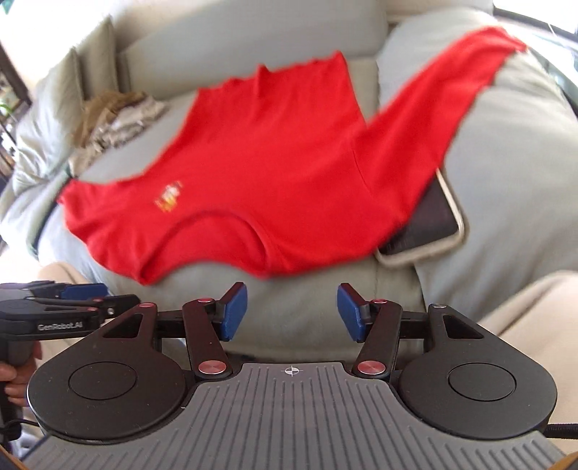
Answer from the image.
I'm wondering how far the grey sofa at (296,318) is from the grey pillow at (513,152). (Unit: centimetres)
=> approximately 25 cm
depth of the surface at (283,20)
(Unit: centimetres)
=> approximately 53 cm
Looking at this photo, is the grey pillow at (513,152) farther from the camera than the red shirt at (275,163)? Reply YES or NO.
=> NO
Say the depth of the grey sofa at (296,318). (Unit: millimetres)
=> approximately 219 mm
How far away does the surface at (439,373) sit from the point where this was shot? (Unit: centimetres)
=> approximately 5 cm
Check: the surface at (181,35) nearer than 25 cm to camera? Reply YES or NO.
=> NO
